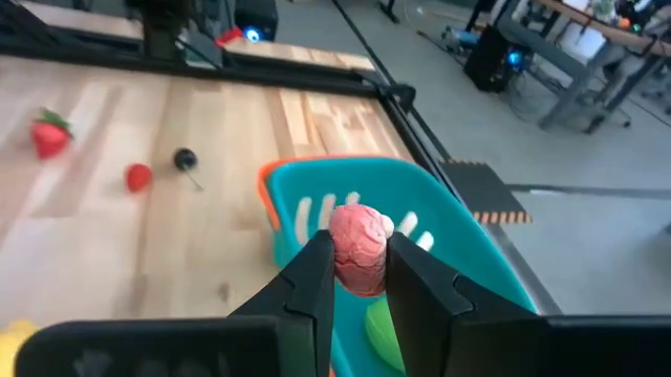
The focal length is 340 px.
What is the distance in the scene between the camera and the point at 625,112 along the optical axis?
379.5 cm

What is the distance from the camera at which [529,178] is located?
2300 mm

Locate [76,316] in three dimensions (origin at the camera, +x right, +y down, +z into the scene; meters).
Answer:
(-0.190, 0.097, 0.250)

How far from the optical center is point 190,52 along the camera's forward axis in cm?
51.5

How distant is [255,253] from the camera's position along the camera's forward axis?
32.9 cm

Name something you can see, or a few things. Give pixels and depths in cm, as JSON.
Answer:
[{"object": "tub", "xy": [440, 246], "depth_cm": 31.2}]

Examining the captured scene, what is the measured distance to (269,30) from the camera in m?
1.828

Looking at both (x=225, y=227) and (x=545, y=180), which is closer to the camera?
(x=225, y=227)

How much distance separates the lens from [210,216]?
13.67 inches

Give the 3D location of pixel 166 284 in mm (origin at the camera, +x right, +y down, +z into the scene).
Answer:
(-140, 82, 285)

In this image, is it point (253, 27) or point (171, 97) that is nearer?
point (171, 97)

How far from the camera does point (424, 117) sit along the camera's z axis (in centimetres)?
255.1

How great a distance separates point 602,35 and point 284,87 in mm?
3080

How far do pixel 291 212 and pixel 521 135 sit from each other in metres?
2.913

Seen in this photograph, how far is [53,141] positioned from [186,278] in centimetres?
20.3

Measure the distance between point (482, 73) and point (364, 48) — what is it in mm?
1147

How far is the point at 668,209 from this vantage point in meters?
2.456

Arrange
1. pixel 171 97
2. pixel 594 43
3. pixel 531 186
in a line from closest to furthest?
pixel 171 97, pixel 531 186, pixel 594 43
